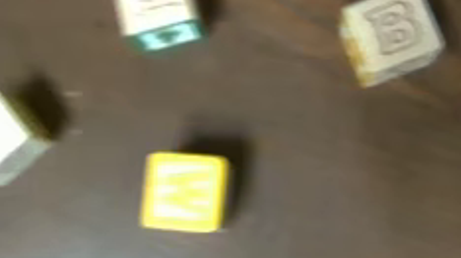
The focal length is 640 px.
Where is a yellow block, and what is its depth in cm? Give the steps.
Position in the image: (186, 178)
Opposite edges: (144, 188), (224, 196)
Apparent size = √((224 − 144)² + (196 − 188)²) = 80 px
Physical size ≈ 3.3 cm
Distance = focal length × physical size ÷ apparent size = 640 × 3.3 ÷ 80 = 26.4 cm
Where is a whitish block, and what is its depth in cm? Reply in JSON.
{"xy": [391, 36], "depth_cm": 25.2}
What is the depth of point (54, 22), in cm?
29.9
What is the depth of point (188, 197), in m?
0.255
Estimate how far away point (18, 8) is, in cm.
30.2
